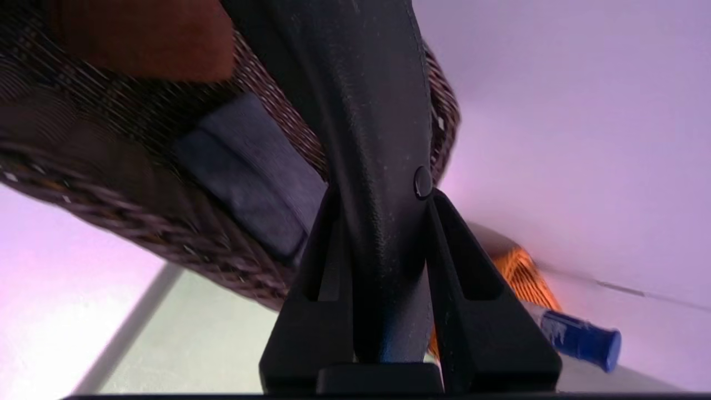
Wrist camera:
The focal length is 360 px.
Estimate the distance from the camera to the spot at pixel (527, 120). Answer in a sentence.
The camera sees the spot at pixel (527, 120) at a depth of 265mm.
Work out which of the spot at pixel (605, 96) and the spot at pixel (667, 21) is closer to the camera. Answer in a sentence.
Between the spot at pixel (605, 96) and the spot at pixel (667, 21), the lens is nearest to the spot at pixel (667, 21).
Report the depth value at the spot at pixel (672, 232). Answer in a sentence.
The picture puts the spot at pixel (672, 232) at a depth of 290mm.
At what distance from the camera does the spot at pixel (540, 115) appear? Answer in a sentence.
The estimated depth of the spot at pixel (540, 115) from the camera is 255mm.
the spot at pixel (560, 31) vs the spot at pixel (502, 365), which is further away
Answer in a sentence.
From the camera's viewpoint, the farther of the spot at pixel (560, 31) and the spot at pixel (502, 365) is the spot at pixel (560, 31).
Measure the straight-line distance from the spot at pixel (672, 232) to the spot at pixel (667, 21). Answer in a sentence.
As the crow flies, the spot at pixel (672, 232) to the spot at pixel (667, 21) is 200mm.
